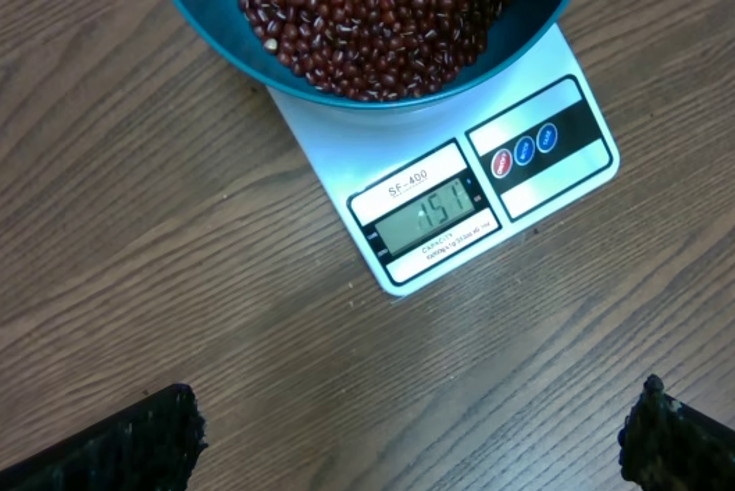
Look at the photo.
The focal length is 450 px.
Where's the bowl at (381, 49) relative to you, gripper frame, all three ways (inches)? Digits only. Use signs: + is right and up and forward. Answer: [-0.7, 2.6, 6.0]
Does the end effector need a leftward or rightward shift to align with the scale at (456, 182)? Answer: right
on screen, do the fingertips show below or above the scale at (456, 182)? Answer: below
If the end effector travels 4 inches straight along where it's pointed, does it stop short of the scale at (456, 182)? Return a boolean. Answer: true
